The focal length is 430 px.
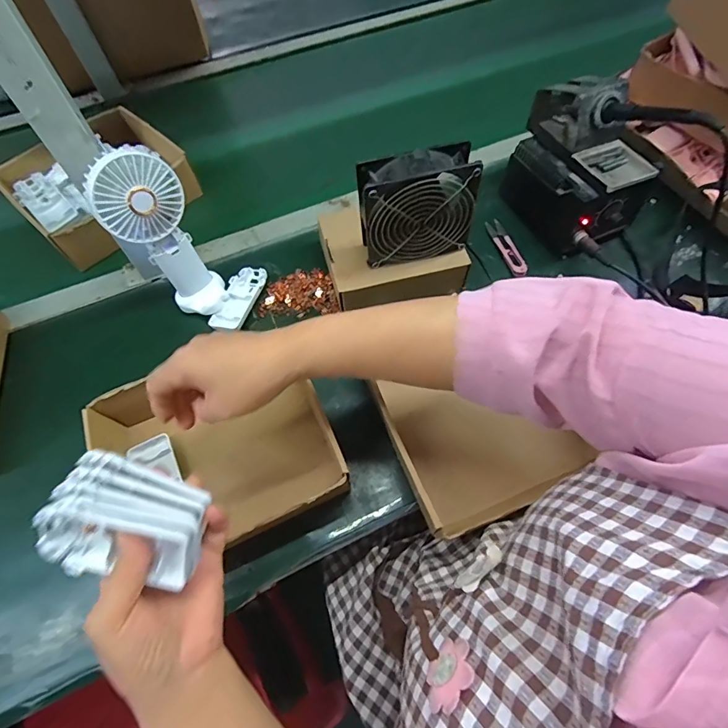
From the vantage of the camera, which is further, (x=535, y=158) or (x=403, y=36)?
(x=403, y=36)

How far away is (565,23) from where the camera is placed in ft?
3.02

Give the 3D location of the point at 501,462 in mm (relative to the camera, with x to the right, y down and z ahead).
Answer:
(144, 103, 451)

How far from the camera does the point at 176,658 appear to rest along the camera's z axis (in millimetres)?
268

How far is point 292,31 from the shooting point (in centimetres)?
86.2

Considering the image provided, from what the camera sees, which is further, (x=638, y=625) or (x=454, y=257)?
(x=454, y=257)

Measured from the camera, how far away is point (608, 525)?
0.24 meters

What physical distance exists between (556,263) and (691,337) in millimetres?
357

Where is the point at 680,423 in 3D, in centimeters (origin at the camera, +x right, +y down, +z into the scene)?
(17.2, 3.3, 23.3)

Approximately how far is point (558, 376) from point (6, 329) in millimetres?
614

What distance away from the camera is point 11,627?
397 mm

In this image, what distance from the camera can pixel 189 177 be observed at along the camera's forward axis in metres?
0.62

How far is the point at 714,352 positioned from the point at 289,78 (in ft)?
2.73

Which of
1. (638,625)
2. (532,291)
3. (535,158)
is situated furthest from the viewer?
(535,158)

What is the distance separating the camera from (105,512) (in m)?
0.27

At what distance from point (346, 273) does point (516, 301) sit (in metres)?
0.25

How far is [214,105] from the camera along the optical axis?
0.76m

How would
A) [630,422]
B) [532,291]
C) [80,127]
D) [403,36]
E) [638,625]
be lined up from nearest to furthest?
[638,625]
[630,422]
[532,291]
[80,127]
[403,36]

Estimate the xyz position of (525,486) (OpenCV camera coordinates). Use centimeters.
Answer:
(16.6, 12.6, 44.2)

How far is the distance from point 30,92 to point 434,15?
2.694 ft

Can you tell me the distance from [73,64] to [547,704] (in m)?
1.00

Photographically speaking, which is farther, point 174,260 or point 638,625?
point 174,260

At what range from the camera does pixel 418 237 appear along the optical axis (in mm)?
479
